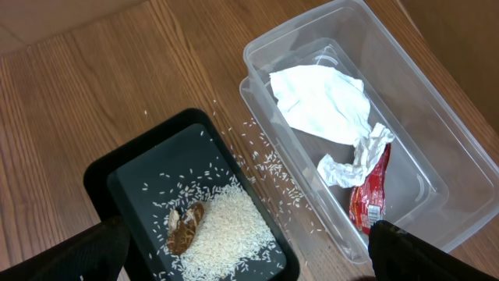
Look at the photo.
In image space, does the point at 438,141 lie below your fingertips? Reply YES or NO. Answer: NO
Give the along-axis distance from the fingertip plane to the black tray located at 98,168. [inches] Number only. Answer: 9.1
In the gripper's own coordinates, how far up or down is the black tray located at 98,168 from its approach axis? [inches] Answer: down by 4.7
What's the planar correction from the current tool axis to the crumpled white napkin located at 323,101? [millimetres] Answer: right by 113; down by 45
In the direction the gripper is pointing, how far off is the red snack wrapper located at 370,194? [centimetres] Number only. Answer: 22.0
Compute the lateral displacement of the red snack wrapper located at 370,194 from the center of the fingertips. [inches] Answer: right by 6.8
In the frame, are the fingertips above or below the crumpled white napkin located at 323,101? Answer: below
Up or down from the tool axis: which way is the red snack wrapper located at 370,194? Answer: down
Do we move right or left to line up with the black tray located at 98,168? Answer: left
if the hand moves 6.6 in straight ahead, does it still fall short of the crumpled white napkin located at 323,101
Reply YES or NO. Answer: YES
